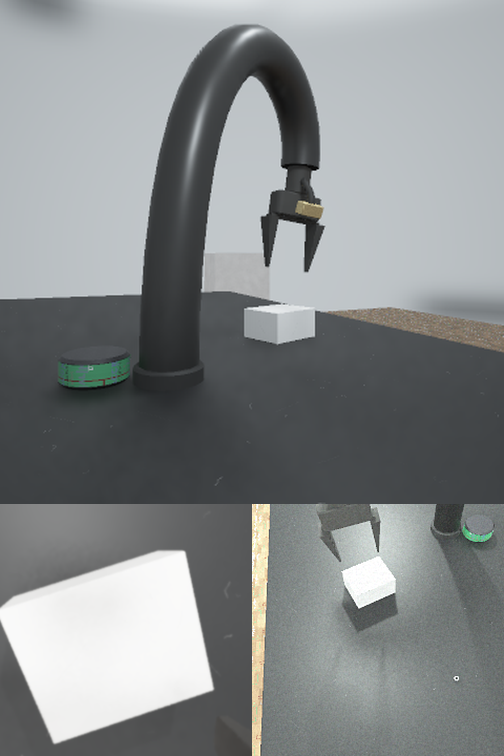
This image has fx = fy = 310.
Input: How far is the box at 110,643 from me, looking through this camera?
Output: 0.182m
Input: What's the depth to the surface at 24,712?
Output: 0.242m
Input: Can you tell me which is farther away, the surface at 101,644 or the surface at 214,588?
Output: the surface at 214,588
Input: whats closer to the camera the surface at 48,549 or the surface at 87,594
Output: the surface at 87,594
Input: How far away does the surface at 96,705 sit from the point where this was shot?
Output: 0.190m
